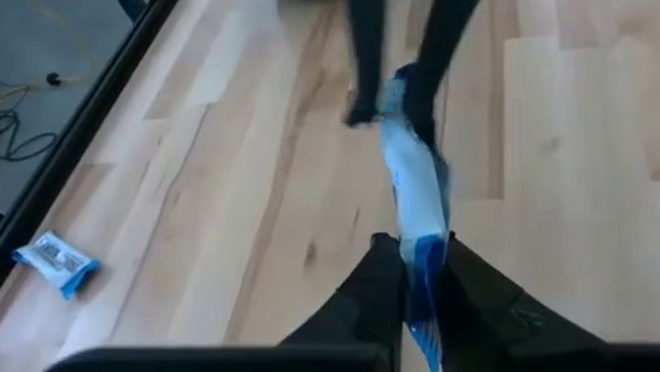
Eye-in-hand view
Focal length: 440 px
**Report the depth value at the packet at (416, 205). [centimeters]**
9.8

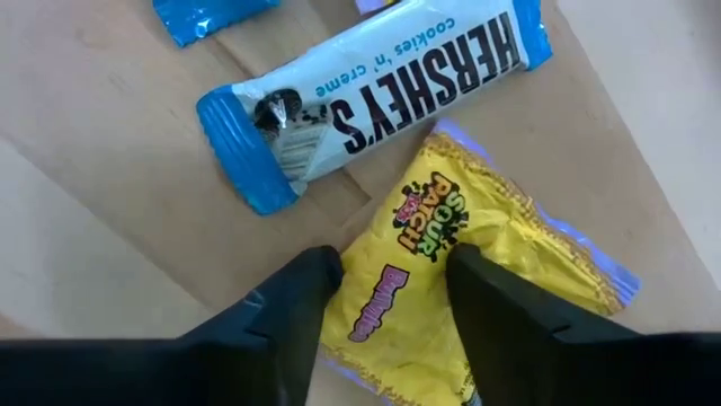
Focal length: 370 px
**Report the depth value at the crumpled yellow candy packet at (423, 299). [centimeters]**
10.0

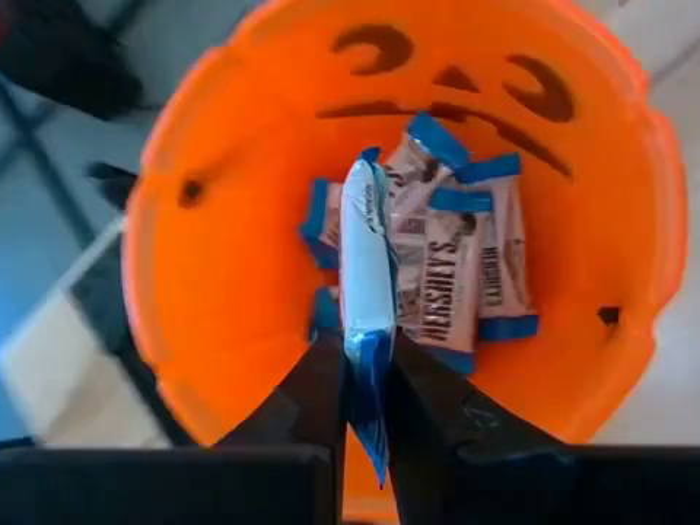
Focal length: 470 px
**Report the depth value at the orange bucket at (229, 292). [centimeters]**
21.7

